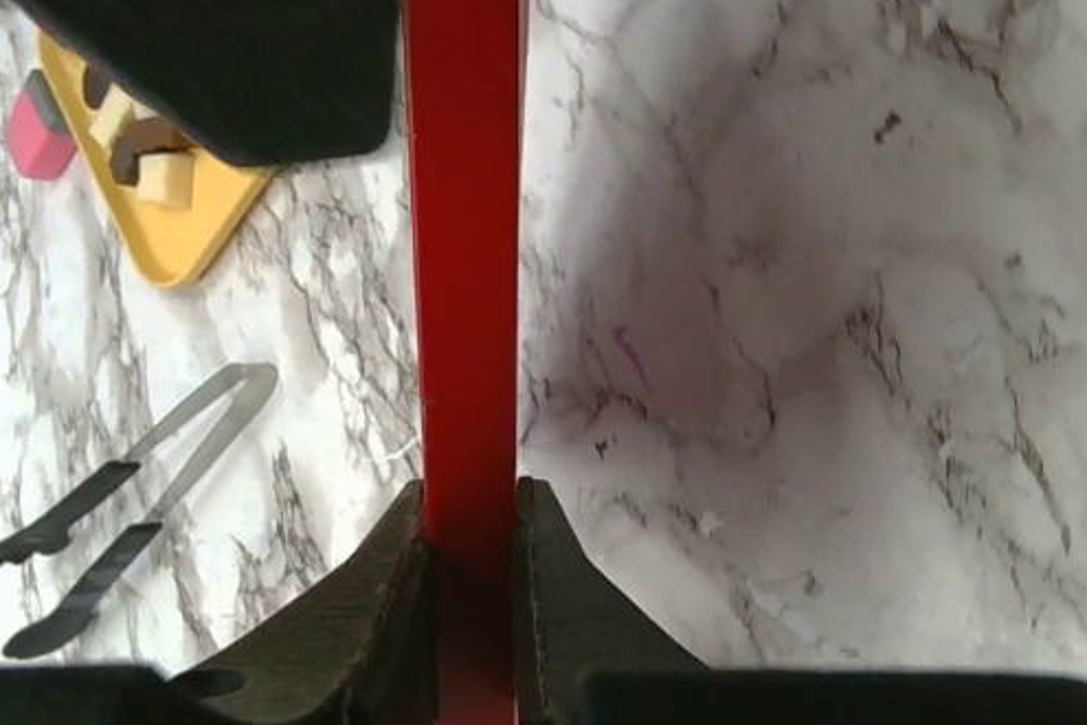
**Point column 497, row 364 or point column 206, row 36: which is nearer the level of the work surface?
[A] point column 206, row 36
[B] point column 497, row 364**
[B] point column 497, row 364

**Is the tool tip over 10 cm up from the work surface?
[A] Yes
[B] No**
[A] Yes

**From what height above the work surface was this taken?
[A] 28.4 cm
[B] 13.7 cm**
[A] 28.4 cm

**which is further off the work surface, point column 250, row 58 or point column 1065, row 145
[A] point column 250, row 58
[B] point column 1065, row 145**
[A] point column 250, row 58

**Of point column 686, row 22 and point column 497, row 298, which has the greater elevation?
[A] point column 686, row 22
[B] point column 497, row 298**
[B] point column 497, row 298

